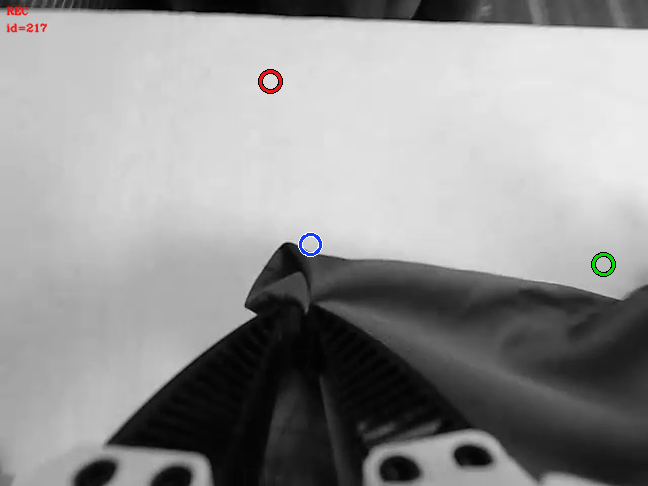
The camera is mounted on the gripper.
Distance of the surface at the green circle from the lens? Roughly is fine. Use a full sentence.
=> From the viewpoint of this photo, the surface at the green circle is 26 centimetres away.
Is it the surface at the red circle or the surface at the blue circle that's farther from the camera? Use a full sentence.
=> Comparing the surface at the red circle with the surface at the blue circle, the object at greater depth is the surface at the red circle.
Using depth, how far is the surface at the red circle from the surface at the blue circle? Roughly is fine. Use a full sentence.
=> The real-world distance between the surface at the red circle and the surface at the blue circle is approximately 12 centimetres.
